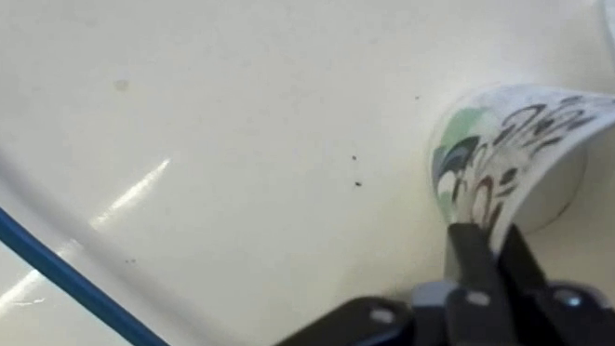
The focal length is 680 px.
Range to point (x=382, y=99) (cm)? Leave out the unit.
25.4
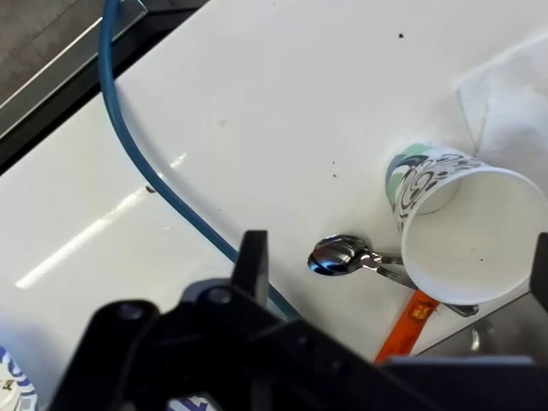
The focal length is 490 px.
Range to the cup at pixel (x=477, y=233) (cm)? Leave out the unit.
31.1
